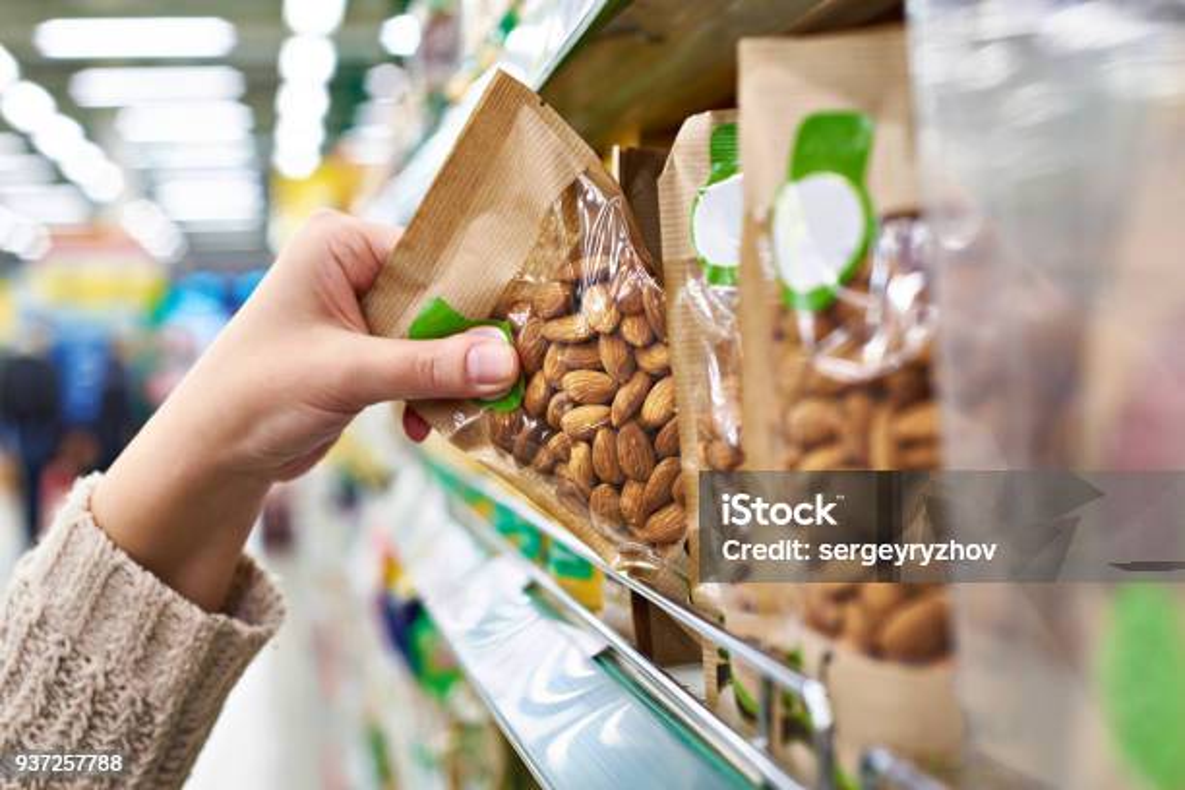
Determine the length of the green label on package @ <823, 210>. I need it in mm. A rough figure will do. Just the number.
62
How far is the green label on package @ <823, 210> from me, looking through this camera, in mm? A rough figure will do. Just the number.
538
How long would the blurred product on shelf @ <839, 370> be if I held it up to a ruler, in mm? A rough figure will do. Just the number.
224
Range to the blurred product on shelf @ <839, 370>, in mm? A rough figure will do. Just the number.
534
